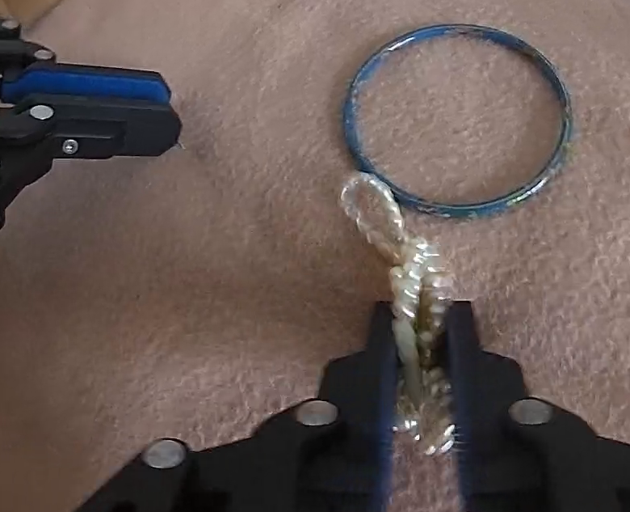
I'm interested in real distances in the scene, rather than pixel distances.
Going straight from point <12, 117> to point <71, 98> covers 22 mm.
The actual distance between point <140, 294> and point <241, 54> is close to 90 mm.
Seen from the camera, point <480, 83> lies at a depth of 141 mm.
Point <140, 294> lies at roughly 141 mm from the camera.
